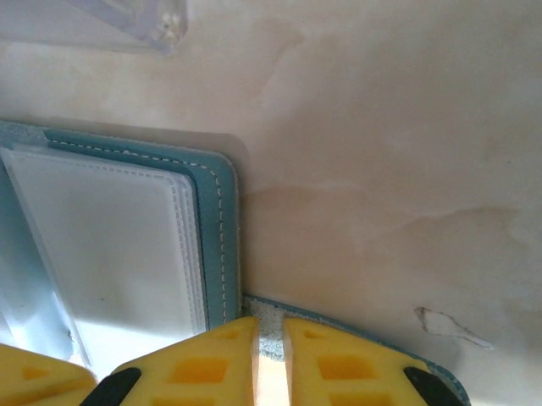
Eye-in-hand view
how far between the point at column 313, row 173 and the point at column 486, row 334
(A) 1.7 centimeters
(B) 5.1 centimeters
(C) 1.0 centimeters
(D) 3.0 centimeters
(B) 5.1 centimeters
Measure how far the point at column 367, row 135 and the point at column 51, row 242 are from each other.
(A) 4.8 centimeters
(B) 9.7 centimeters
(B) 9.7 centimeters
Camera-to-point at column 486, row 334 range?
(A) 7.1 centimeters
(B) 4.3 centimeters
(A) 7.1 centimeters
